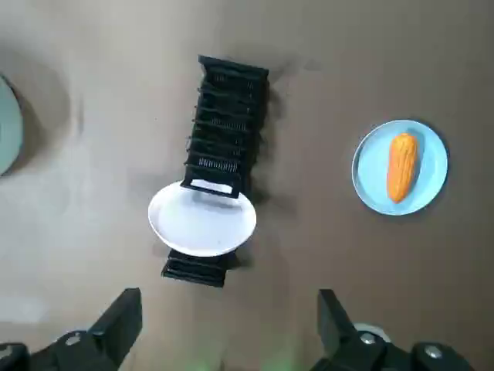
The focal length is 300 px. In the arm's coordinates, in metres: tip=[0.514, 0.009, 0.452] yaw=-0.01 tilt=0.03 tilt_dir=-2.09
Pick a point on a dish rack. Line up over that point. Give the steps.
Dish rack: pixel (232, 102)
Spot straight below the gripper: (247, 182)
Error right in the image: about -0.027 m
Error up in the image: about 0.152 m
Image right, in the arm's axes = (cos(yaw), sin(yaw)) = (cos(-0.01), sin(-0.01)) = (1.000, -0.010)
Image up, in the arm's axes = (-sin(yaw), cos(yaw)) = (0.010, 1.000)
Move = error right * image right + error up * image up = -0.027 * (1.000, -0.010) + 0.152 * (0.010, 1.000) = (-0.025, 0.152) m
Goal = tip + move = (0.514, 0.009) + (-0.025, 0.152) = (0.489, 0.161) m
Length of the move = sqrt((-0.025)^2 + 0.152^2) = 0.154 m
Lined up before the move (within 0.02 m)? 0.154 >= 0.02, so no
